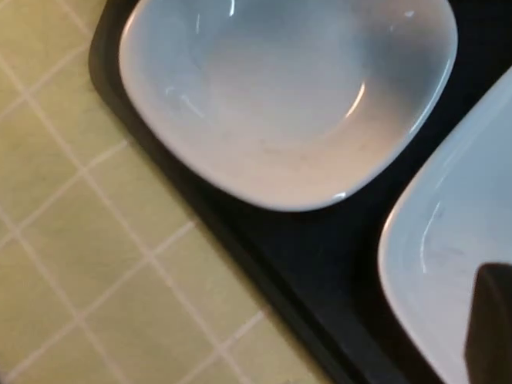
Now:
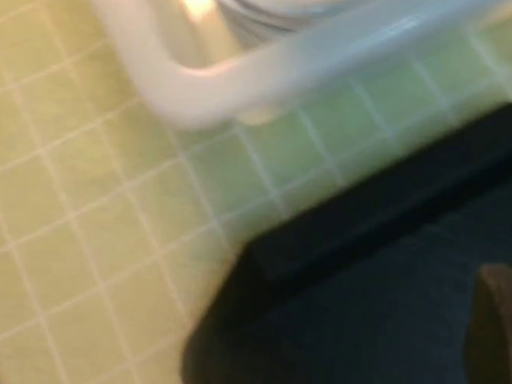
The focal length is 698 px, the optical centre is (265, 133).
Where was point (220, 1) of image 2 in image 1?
out of view
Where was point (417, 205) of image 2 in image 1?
out of view
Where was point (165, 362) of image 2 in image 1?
[71, 84]
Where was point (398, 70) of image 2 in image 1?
out of view
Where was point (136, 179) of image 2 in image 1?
out of view
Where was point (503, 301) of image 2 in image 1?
on the gripper
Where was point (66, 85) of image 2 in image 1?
out of view
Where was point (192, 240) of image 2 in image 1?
out of view
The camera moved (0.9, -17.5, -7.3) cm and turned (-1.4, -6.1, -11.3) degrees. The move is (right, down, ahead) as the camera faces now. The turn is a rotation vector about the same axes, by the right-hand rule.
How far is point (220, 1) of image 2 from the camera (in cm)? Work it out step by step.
Match in image 1: out of view, so can't triangulate
Depth by eye ≈ 35.4 cm
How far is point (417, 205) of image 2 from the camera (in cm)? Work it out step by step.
Match in image 1: out of view, so can't triangulate
Depth by eye ≈ 39.0 cm
